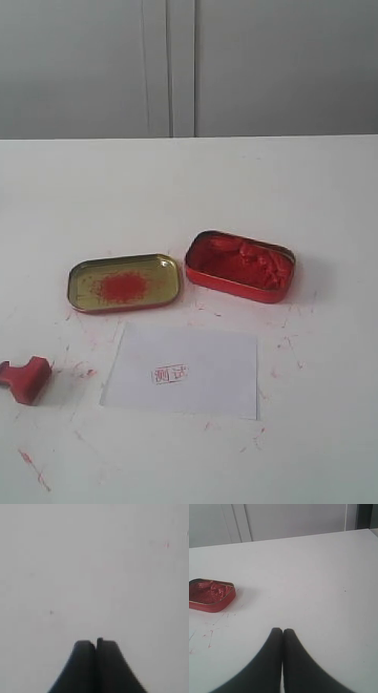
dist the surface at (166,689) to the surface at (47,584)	6.1 inches
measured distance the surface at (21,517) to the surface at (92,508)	3.3 inches
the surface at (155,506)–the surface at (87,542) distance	3.7 inches
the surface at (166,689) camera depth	12.4 inches
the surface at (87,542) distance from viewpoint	16.1 inches
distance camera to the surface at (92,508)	17.2 inches
